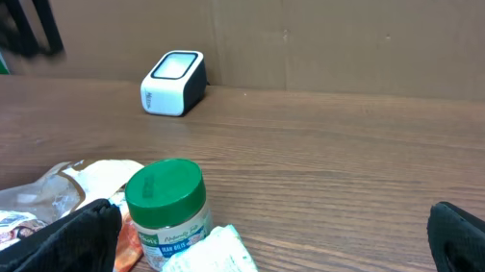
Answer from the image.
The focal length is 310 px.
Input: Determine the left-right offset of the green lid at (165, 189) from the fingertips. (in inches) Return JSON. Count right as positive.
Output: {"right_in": -3.8}
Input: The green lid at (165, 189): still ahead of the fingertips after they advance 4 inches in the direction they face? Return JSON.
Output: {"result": true}
